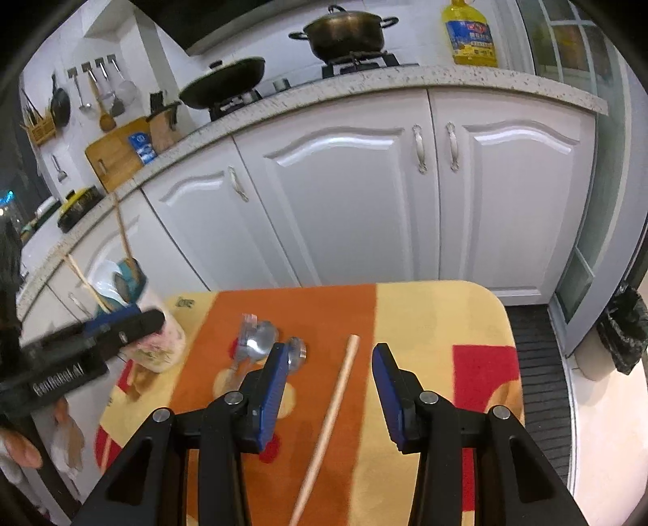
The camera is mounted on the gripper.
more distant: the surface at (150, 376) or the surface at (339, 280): The surface at (339, 280)
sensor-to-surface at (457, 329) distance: 23.6 centimetres
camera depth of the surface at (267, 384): 8.4 centimetres
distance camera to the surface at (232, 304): 36.8 centimetres
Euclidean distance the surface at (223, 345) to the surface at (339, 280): 51.7 centimetres
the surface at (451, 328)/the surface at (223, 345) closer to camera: The surface at (451, 328)
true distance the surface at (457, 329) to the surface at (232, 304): 31.4 centimetres
